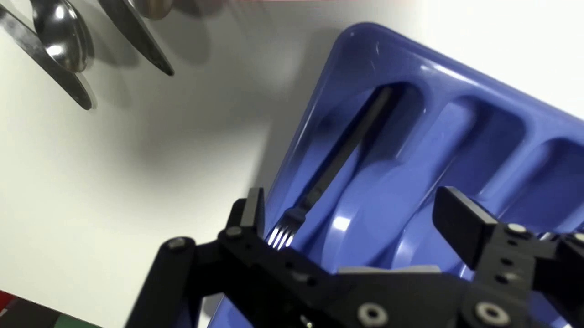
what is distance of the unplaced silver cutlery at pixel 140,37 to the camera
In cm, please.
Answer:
24.1 centimeters
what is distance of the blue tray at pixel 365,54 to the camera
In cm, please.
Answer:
19.1 centimeters
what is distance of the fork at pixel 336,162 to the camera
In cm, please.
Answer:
26.4 centimeters
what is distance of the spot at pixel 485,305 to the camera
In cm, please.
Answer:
7.1 centimeters
